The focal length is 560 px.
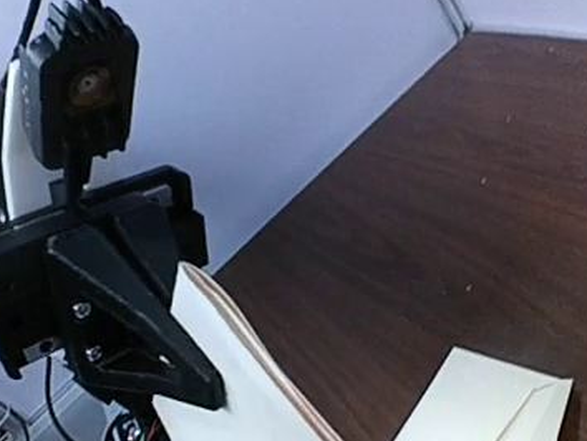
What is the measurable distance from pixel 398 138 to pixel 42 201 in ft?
2.101

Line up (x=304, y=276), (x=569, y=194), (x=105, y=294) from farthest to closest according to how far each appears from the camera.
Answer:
(x=304, y=276) > (x=569, y=194) > (x=105, y=294)

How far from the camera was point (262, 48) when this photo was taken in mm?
811

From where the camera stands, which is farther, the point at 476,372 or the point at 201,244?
the point at 476,372

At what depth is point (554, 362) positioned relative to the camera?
1.370 feet

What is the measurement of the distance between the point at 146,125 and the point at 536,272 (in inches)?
21.34

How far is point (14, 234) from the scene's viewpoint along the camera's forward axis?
0.614ft

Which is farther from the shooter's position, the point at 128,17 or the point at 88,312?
the point at 128,17

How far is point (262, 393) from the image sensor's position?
5.80 inches

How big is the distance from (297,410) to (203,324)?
0.040 meters

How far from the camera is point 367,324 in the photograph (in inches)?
22.64

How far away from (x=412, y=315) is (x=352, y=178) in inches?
11.14

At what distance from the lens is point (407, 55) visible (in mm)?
934

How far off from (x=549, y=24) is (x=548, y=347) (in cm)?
55.4

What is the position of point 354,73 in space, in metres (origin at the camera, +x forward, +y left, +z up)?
(0.895, -0.099, 0.239)

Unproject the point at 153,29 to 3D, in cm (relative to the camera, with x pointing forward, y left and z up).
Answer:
(72.9, 19.2, 26.4)

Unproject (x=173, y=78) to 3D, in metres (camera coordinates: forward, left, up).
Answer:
(0.762, 0.168, 0.199)

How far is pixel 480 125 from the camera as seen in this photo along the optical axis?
70.0 cm

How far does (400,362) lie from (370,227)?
0.689 feet

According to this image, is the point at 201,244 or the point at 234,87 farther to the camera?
the point at 234,87

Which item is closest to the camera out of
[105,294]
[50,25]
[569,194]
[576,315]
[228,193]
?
[50,25]

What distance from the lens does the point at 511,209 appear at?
0.568 metres

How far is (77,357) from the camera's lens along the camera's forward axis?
20.1cm
